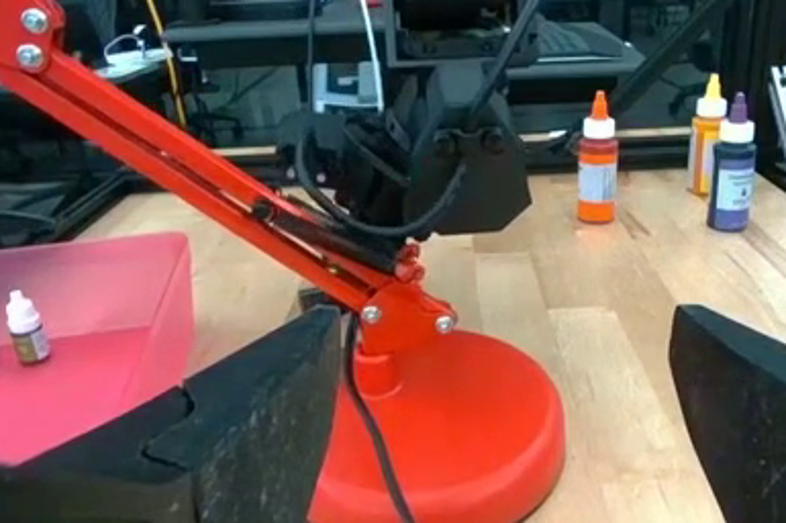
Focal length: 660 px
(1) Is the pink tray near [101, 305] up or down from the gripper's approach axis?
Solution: Down
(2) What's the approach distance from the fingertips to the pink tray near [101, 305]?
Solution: 31.8 centimeters
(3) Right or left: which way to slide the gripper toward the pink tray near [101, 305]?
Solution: Left
